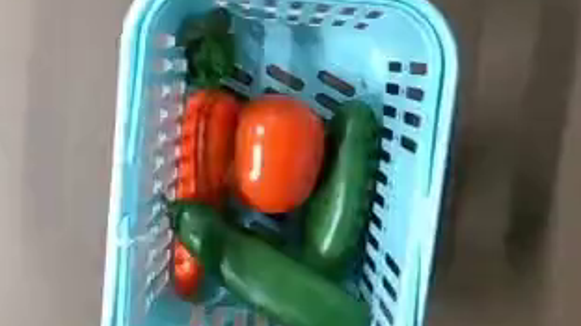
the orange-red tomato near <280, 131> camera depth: 20 in
